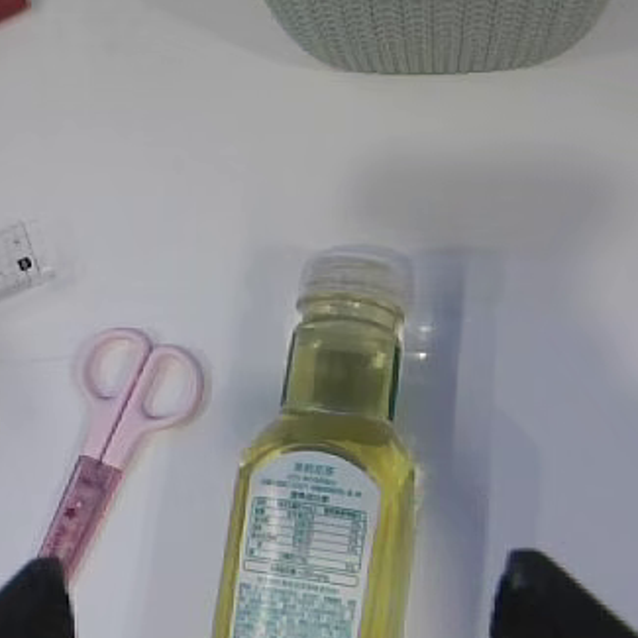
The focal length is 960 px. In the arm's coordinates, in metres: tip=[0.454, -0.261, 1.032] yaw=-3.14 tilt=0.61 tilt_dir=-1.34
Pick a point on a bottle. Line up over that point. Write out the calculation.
Bottle: pixel (313, 595)
Going straight down, the gripper lands at: (363, 558)
Error right in the picture ≈ -0.016 m
Error up in the picture ≈ -0.011 m
Picture right, in the arm's axes = (cos(yaw), sin(yaw)) = (cos(-3.14), sin(-3.14)) = (-1.000, -0.002)
Picture up, in the arm's axes = (-sin(yaw), cos(yaw)) = (0.002, -1.000)
Move = error right · picture right + error up · picture up = -0.016 · (-1.000, -0.002) + (-0.011) · (0.002, -1.000) = (0.016, 0.011) m
New position = tip + move = (0.454, -0.261) + (0.016, 0.011) = (0.470, -0.250) m
Distance to move = √(0.016² + 0.011²) = 0.019 m
Lined up before moving (within 0.02 m)? 0.019 < 0.02, so yes
